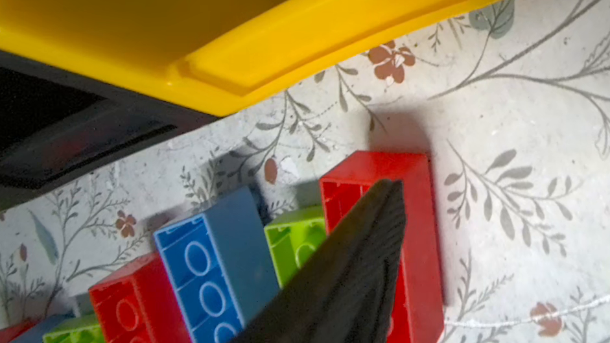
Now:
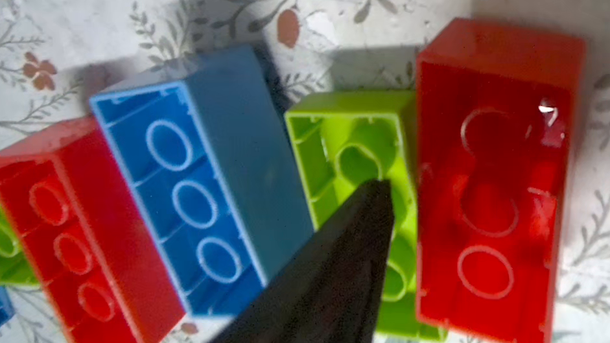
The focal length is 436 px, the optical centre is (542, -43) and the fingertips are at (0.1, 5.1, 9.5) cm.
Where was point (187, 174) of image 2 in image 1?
[208, 277]
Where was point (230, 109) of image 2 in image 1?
[234, 229]
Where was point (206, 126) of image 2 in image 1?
[217, 242]
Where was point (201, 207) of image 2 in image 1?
[216, 301]
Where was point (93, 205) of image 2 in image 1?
[153, 312]
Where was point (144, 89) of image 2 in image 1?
[183, 221]
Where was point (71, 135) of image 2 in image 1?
[142, 263]
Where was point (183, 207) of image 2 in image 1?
[205, 303]
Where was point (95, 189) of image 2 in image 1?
[155, 299]
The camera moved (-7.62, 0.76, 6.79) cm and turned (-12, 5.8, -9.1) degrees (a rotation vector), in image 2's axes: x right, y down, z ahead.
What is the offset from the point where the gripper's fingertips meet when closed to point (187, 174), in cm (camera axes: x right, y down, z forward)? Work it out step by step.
Same point in image 1: (208, 277)
Lens distortion: small, but non-square pixels can throw off triangulation
Estimated depth ~ 11.8 cm
Right of the camera ~ -9.6 cm
Down from the camera ~ 5.5 cm
Offset = (right, down, depth) - fingertips = (-9.6, 5.5, 11.8) - (0.1, 5.1, 9.5) = (-9.7, 0.4, 2.3) cm
Between the fingers? no
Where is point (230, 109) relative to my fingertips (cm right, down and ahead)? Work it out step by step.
Same point in image 1: (234, 229)
Lens distortion: small
Corrected for the turn = (234, 229) rotated by (12, -5.8, 9.1) degrees = (163, 79)
Shift in x = 163 - 230 = -67 px
Pixels from centre = 163 - 542 = -379 px
Depth = (focal length * move right - pixels from centre * move ahead) / shift = (436 * (-7.62) - (-379) * 6.79) / (-67) = (-3322.32 - (-2573.41)) / (-67) = -748.91 / (-67) = 11.2 cm
Right of the camera ~ -8.0 cm
Down from the camera ~ 3.7 cm
Offset = (right, down, depth) - fingertips = (-8.0, 3.7, 11.2) - (0.1, 5.1, 9.5) = (-8.1, -1.4, 1.7) cm
Between the fingers? no
